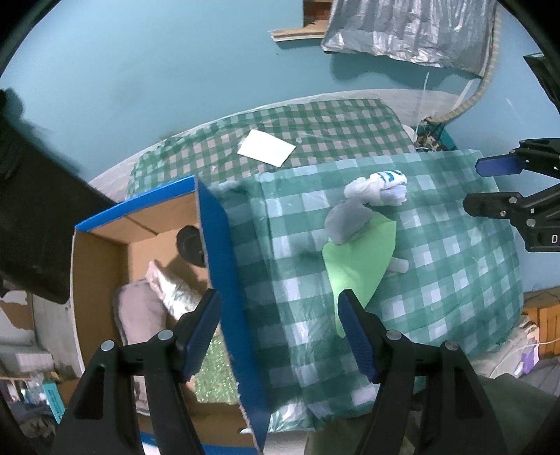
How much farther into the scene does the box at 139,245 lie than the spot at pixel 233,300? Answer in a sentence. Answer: It's 0.082 m farther away.
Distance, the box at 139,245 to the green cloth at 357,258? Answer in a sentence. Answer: It comes to 0.348 m.
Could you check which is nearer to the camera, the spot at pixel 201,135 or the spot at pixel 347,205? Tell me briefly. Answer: The spot at pixel 347,205.
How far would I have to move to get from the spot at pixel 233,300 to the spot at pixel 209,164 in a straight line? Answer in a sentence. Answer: It comes to 0.665 m.
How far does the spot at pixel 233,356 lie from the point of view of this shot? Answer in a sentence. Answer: That's 0.166 m.
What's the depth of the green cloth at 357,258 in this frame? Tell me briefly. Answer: Approximately 0.278 m.
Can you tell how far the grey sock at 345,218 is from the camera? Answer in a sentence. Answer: The grey sock at 345,218 sits about 0.258 m away.
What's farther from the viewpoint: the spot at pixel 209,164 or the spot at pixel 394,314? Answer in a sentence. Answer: The spot at pixel 209,164 is deeper.
